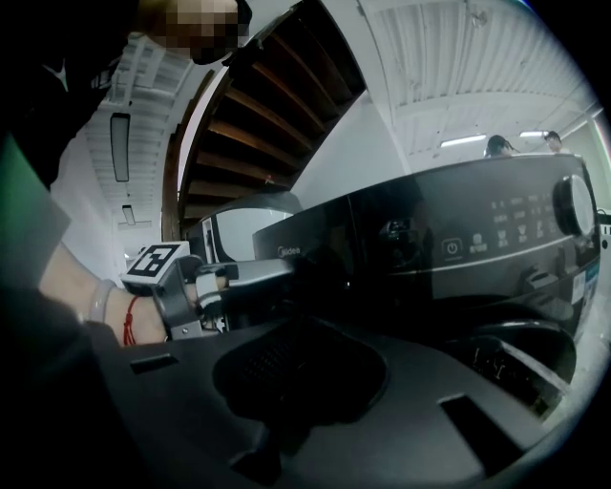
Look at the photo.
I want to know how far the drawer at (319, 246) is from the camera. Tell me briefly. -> Measured from the camera, the drawer at (319, 246) is 0.177 m away.
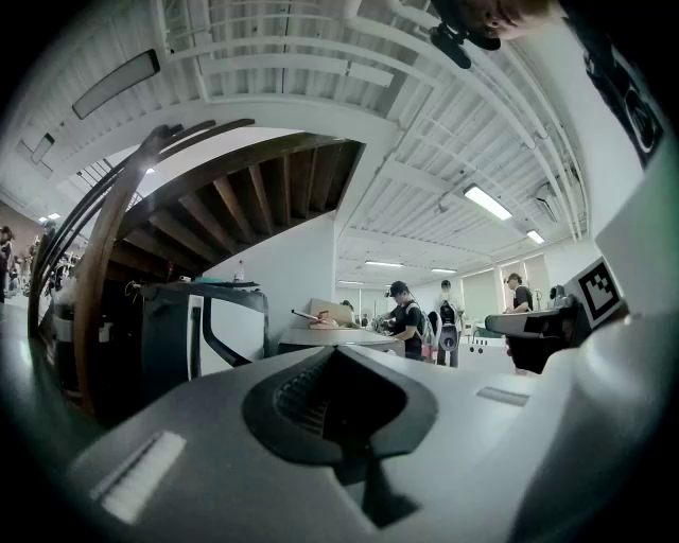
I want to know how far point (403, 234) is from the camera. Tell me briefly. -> Measured from the camera, point (403, 234) is 3.514 m away.
